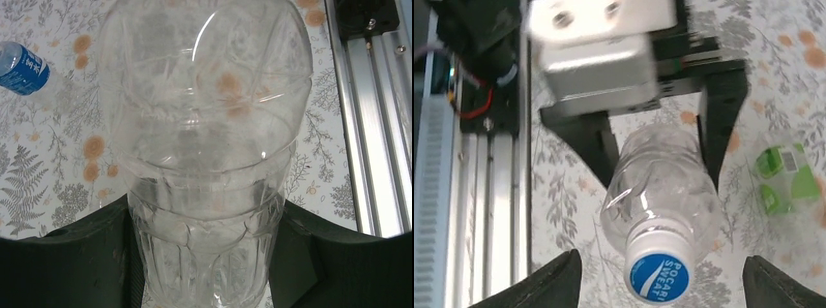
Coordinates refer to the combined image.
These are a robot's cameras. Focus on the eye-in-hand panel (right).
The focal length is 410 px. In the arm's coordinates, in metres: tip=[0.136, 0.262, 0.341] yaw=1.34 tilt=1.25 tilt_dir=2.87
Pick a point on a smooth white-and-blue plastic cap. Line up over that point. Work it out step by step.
Smooth white-and-blue plastic cap: at (656, 271)
Going straight down, the gripper lands at: (656, 274)
Offset right in the picture: about 0.000 m
Offset up in the picture: about 0.001 m
Picture right, in the arm's axes = (cos(yaw), sin(yaw)) = (cos(1.34), sin(1.34)) = (0.229, 0.973)
Picture up, in the arm's axes = (-sin(yaw), cos(yaw)) = (-0.973, 0.229)
Move = offset right * picture right + offset up * picture up = 0.000 * (0.229, 0.973) + 0.001 * (-0.973, 0.229) = (-0.001, 0.000) m
New position = tip + move = (0.136, 0.262) + (-0.001, 0.000) = (0.135, 0.262) m
Distance to move = sqrt((-0.001)^2 + 0.000^2) = 0.001 m
Lined up before the move (within 0.02 m)? 0.001 < 0.02, so yes
